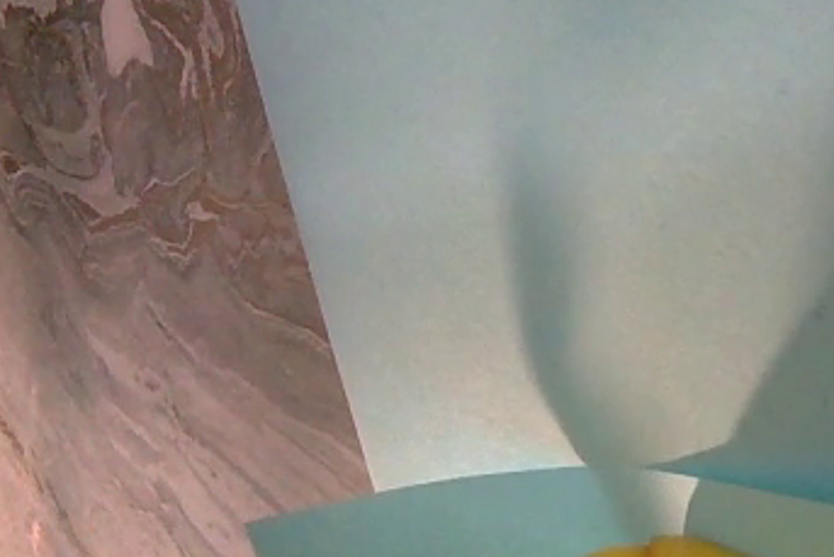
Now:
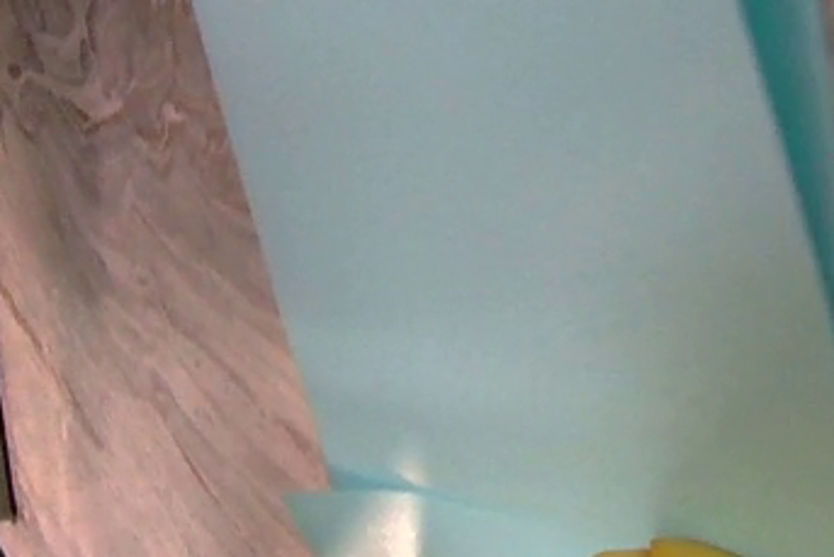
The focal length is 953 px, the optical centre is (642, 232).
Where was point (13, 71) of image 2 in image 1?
[8, 165]
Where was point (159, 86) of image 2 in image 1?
[184, 184]
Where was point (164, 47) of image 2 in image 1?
[193, 144]
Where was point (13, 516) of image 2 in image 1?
out of view
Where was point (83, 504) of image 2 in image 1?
out of view
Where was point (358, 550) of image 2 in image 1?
out of view
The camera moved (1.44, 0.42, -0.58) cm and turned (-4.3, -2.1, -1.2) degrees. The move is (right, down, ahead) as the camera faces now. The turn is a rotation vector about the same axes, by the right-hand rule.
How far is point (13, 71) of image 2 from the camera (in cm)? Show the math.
Match in image 1: (8, 165)
Lens distortion: too large to triangulate
Depth by eye ≈ 24.1 cm
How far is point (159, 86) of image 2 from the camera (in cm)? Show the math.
Match in image 1: (184, 184)
Lens distortion: small
Corrected for the turn = (184, 184) rotated by (4.3, 2.1, 1.2) degrees = (225, 104)
Shift in x = 225 − 159 = 66 px
Pixels from centre = 225 − 642 = -417 px
Depth = (focal length × move right − pixels from centre × move ahead) ÷ shift = (953 × 1.44 − (-417) × (-0.58)) ÷ 66 = (1372.32 − 241.86) ÷ 66 = 1130.46 ÷ 66 = 17.1 cm
